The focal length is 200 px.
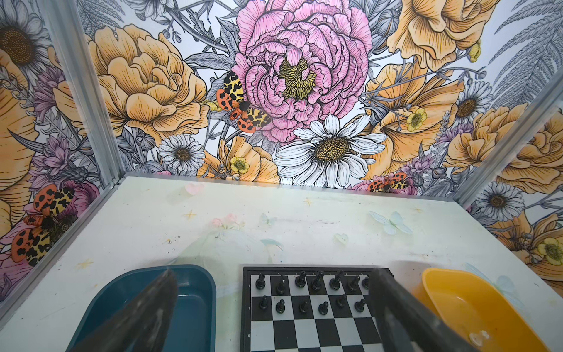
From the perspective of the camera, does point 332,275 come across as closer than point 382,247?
Yes

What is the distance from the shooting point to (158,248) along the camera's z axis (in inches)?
16.30

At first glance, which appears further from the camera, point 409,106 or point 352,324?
point 409,106

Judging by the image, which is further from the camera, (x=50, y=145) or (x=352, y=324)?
(x=50, y=145)

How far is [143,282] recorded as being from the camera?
318 mm

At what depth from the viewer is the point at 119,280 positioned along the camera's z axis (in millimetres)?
296

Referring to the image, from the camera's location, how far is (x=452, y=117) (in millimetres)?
588

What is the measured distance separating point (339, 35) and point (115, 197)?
2.157ft

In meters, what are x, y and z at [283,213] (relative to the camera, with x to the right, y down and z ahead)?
(0.024, 0.113, 0.549)

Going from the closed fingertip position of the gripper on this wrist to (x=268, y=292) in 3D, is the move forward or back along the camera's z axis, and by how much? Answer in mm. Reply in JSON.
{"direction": "forward", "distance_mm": 264}

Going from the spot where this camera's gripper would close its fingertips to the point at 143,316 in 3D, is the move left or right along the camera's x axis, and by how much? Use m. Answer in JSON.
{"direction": "left", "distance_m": 0.047}

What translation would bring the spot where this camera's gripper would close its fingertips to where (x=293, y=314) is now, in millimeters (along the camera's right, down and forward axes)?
(34, 180, 243)

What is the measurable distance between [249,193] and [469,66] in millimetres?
668

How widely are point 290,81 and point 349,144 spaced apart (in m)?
0.257

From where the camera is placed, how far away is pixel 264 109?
0.535 m

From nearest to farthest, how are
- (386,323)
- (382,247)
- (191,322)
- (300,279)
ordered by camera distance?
(386,323), (191,322), (300,279), (382,247)

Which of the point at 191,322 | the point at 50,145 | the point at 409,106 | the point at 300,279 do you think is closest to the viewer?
the point at 191,322

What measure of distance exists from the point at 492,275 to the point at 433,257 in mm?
141

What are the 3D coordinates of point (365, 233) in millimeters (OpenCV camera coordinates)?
(247, 163, 536)

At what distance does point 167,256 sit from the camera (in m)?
0.404

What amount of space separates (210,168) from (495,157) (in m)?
0.945

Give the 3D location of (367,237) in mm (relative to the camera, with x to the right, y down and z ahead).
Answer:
(248, 169, 527)

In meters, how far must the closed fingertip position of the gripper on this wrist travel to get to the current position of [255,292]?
0.305

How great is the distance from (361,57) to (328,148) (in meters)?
0.239

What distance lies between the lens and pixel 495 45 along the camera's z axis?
492mm

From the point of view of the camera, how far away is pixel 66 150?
43.9 centimetres

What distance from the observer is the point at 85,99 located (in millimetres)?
459
